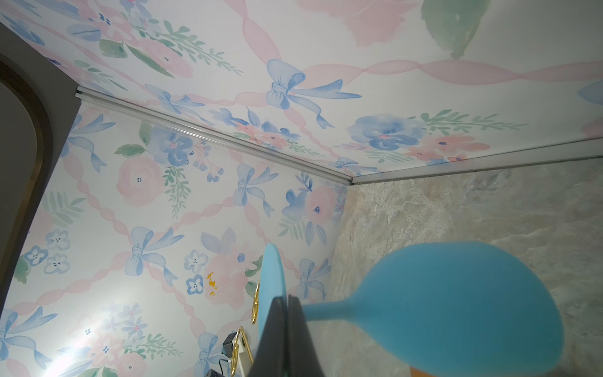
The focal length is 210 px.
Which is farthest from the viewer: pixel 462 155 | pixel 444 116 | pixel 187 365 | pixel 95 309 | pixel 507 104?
pixel 187 365

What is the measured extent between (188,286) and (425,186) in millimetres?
742

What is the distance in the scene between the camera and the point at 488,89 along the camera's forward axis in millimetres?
247

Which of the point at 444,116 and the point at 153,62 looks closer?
the point at 444,116

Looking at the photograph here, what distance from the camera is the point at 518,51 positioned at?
198 millimetres

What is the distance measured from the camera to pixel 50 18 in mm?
367

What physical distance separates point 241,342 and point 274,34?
515mm

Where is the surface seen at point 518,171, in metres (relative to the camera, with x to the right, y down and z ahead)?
(0.351, -0.024, 0.317)

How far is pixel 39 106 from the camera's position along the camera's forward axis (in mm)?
1563

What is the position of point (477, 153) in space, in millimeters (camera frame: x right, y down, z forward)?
(350, -60, 382)

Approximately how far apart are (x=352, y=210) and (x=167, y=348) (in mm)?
741

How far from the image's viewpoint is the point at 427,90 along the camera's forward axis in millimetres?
278

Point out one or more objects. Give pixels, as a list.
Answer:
- bowl [457,310]

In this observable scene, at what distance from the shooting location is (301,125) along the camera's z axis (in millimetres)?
504

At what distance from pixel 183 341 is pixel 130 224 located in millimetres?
400

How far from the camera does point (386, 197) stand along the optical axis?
22.92 inches

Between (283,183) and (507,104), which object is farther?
(283,183)

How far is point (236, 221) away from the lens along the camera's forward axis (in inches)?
29.75
